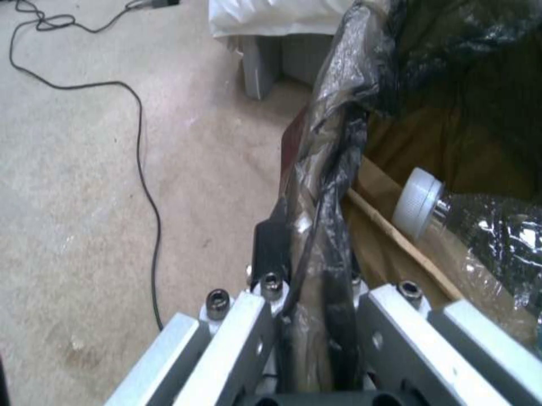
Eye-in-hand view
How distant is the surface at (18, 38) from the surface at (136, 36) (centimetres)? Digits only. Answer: 45.4
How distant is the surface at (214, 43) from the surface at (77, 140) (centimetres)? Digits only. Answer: 53.8
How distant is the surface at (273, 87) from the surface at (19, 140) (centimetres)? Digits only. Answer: 73.3
